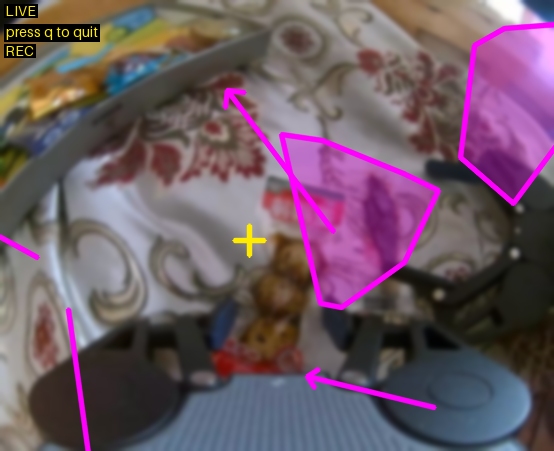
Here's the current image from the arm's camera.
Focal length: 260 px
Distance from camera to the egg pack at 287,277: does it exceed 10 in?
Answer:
No
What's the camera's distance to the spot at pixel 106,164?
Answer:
~5.6 in
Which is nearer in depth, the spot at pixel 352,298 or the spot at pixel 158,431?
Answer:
The spot at pixel 158,431
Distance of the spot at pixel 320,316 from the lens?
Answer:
~6.1 in
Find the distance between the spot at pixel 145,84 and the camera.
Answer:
~5.5 in
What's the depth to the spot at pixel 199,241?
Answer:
~6.0 in
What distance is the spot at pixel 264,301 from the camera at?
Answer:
~5.9 in
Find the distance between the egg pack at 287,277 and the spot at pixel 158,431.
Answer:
~5.0 in
